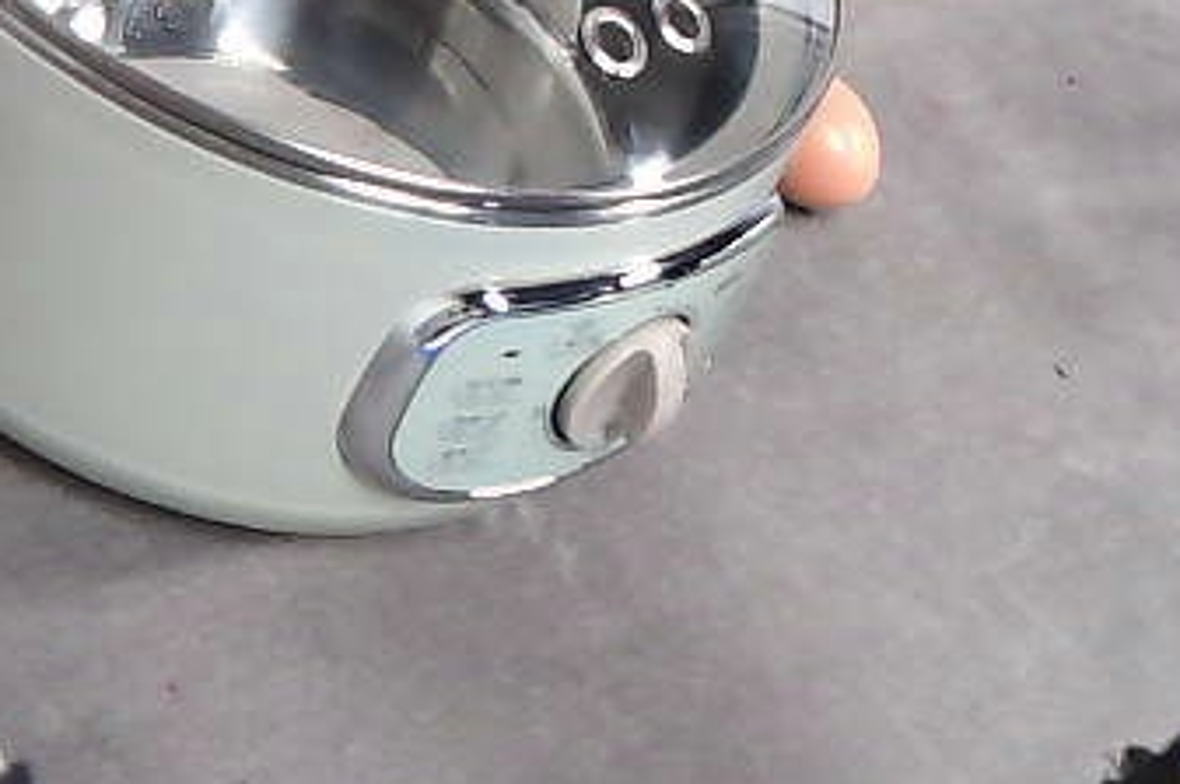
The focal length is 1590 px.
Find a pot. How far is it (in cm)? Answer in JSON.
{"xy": [306, 82], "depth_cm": 49.6}
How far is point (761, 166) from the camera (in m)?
0.367
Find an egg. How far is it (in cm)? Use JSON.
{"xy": [835, 169], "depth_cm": 56.7}
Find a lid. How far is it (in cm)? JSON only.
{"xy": [632, 29], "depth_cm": 44.8}
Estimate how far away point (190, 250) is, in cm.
31.9
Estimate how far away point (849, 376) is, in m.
0.539
